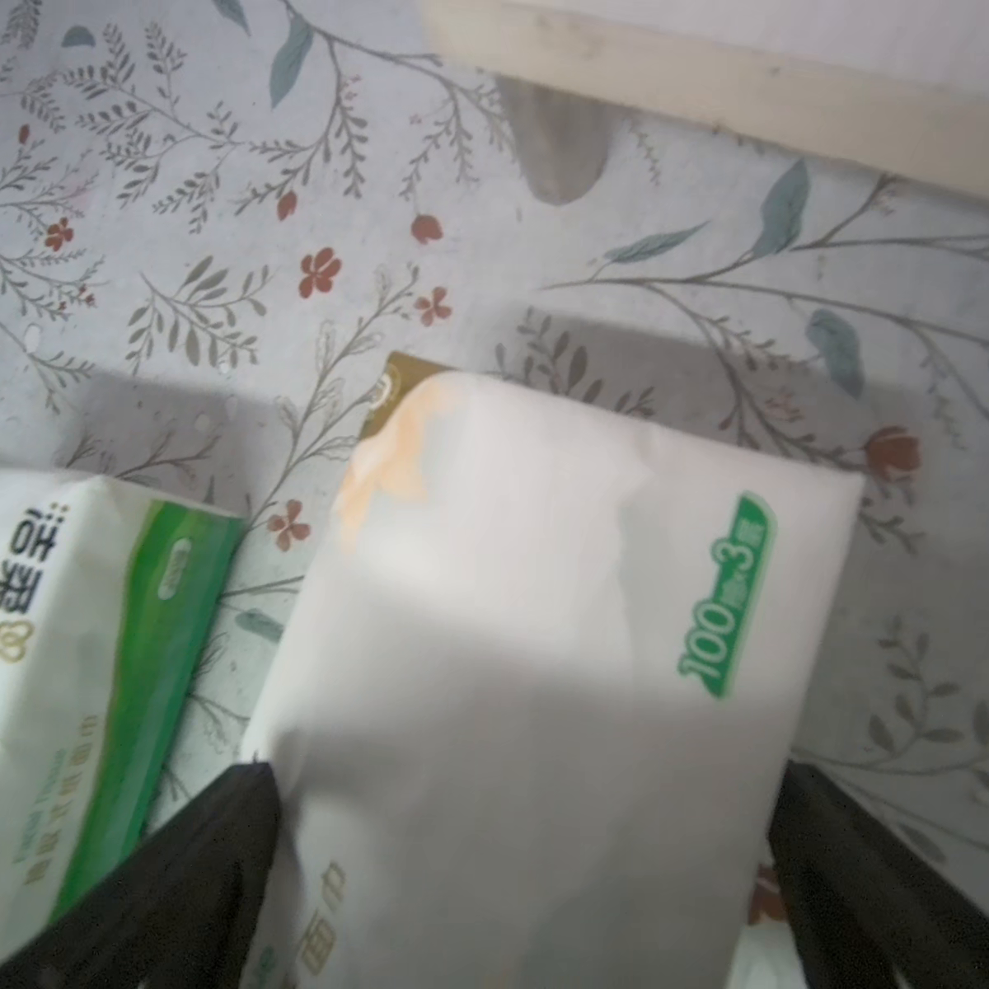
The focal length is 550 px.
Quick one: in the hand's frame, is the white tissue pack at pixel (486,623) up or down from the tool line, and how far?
1.2 in up

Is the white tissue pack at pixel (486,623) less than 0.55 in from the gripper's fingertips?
no

